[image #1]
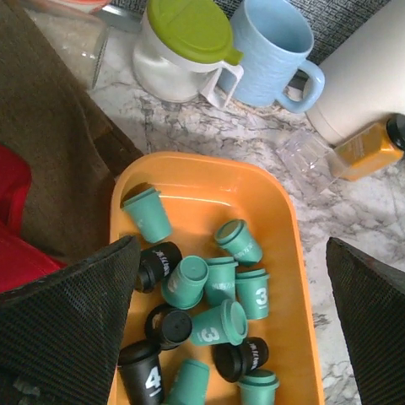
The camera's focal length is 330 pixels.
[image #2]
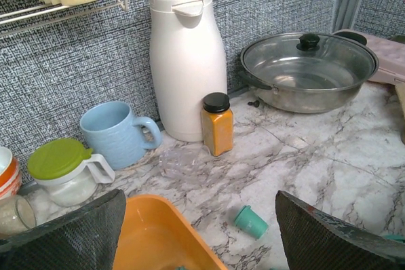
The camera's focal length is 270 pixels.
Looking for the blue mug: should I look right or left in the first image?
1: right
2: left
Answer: 1: right
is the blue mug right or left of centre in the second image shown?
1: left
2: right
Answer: 1: left
